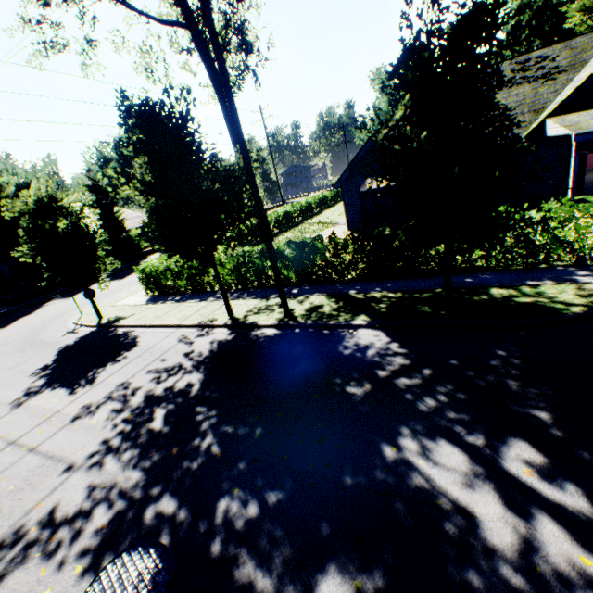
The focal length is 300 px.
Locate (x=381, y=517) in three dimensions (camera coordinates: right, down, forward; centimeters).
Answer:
(103, 269, 361)

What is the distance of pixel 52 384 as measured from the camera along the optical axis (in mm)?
9164

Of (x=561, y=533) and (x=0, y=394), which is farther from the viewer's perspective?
(x=0, y=394)

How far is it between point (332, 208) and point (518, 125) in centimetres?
3348

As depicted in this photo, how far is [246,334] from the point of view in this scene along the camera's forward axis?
9.30m

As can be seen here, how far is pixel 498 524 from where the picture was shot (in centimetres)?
329

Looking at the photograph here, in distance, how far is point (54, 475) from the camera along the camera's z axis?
5527mm

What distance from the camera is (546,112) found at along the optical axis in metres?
14.7

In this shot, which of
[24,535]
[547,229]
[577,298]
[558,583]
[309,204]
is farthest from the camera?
[309,204]

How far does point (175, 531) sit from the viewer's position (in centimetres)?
403

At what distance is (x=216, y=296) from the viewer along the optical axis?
44.4 ft

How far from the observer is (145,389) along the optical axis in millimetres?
7629

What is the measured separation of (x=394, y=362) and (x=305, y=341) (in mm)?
2536

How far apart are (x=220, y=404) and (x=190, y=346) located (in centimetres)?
363

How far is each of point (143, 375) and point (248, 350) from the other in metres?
3.06

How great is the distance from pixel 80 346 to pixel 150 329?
2919 millimetres

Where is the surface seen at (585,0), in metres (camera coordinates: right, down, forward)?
(34.37, -35.26, 35.31)

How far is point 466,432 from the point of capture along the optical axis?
4.43 metres

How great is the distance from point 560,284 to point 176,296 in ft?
48.5

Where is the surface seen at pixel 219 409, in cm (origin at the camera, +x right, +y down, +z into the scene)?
(-162, 236, 623)

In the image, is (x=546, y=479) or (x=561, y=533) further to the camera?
(x=546, y=479)

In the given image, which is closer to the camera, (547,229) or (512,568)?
(512,568)

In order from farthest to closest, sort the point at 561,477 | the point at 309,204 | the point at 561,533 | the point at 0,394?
1. the point at 309,204
2. the point at 0,394
3. the point at 561,477
4. the point at 561,533
